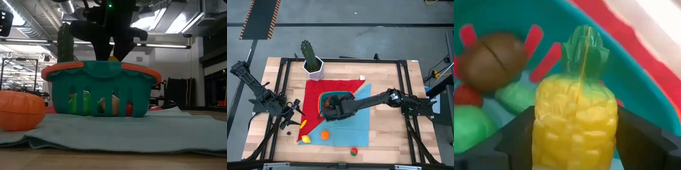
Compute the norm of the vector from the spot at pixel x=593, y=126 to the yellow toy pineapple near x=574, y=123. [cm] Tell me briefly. It's about 0.8 centimeters.
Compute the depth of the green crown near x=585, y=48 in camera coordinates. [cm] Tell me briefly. 9.2 centimeters, roughly.
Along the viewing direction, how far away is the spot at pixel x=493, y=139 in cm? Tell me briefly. Its depth is about 6.4 centimeters.
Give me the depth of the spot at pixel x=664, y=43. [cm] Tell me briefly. 31.4 centimeters from the camera.
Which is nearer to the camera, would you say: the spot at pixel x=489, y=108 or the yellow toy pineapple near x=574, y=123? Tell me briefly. It's the yellow toy pineapple near x=574, y=123.
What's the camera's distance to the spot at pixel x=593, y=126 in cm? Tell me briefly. 8.2 centimeters or so.
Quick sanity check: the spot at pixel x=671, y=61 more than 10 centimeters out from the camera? yes
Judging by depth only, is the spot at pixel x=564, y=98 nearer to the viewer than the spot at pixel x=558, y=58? yes
